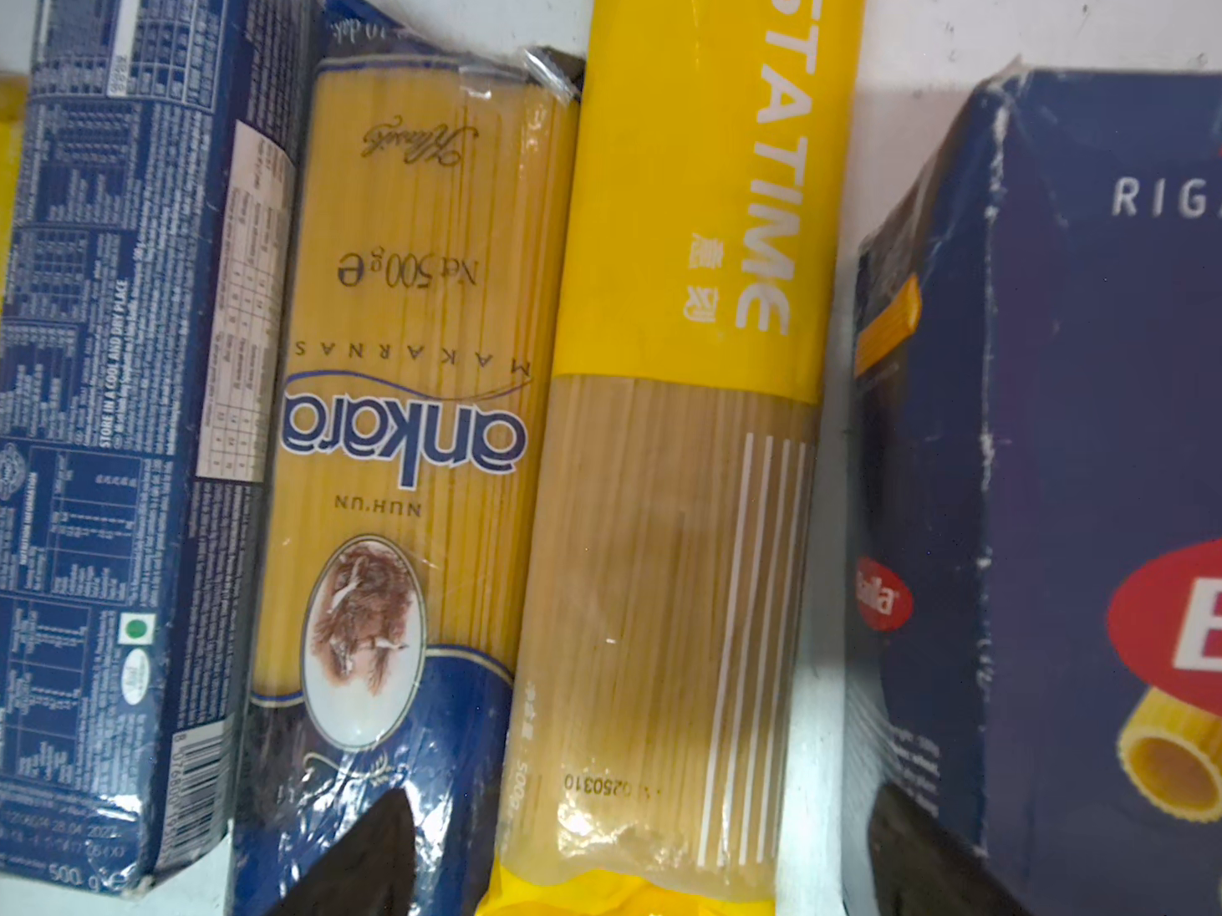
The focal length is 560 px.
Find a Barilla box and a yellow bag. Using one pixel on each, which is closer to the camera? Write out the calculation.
Barilla box: at (1164, 430), depth: about 10.6 cm
Yellow bag: at (670, 562), depth: about 15.3 cm
Depths: 10.6 < 15.3
Closer: Barilla box
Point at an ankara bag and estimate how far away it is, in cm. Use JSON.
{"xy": [401, 430], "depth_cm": 16.2}
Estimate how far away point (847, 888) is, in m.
0.165
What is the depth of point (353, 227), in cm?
16.8
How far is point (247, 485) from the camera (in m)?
0.174
